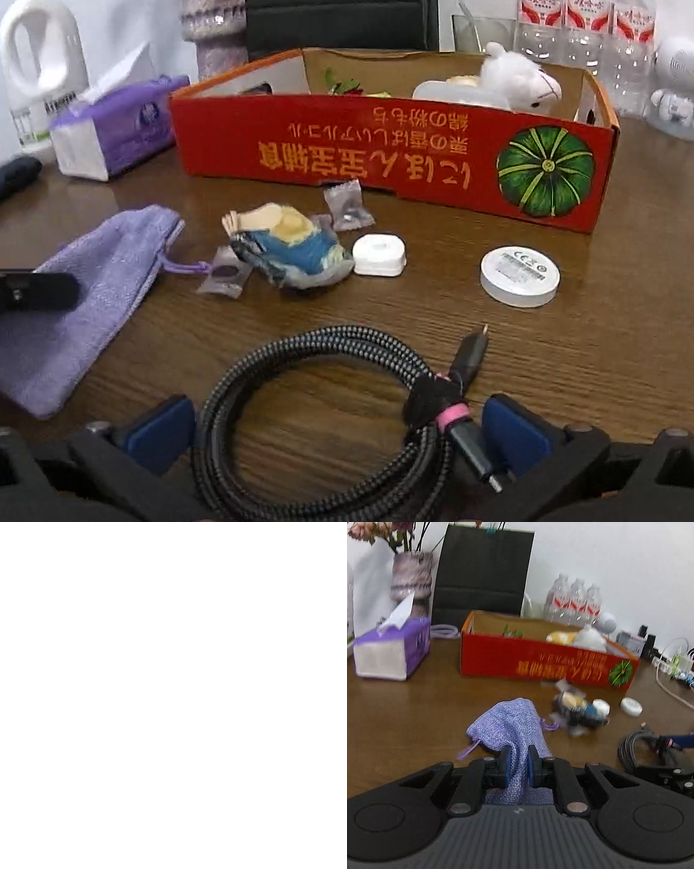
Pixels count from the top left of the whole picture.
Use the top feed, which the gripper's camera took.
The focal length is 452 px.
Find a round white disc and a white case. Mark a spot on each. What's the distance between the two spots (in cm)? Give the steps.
Round white disc: at (520, 276), depth ~ 20.7 cm
White case: at (379, 255), depth ~ 23.0 cm
Gap across the image ~ 6.9 cm
Depth gap = 23.0 - 20.7 = 2.3 cm
Straight-line distance = sqrt(gap across the image**2 + depth gap**2) = sqrt(6.9**2 + 2.3**2) = 7.3 cm
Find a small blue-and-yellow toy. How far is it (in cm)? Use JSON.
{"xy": [287, 245], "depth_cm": 22.5}
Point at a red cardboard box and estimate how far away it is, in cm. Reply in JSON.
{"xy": [399, 153], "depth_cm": 27.3}
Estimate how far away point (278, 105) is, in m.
0.28
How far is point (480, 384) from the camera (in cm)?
17.0
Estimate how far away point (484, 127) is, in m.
0.24
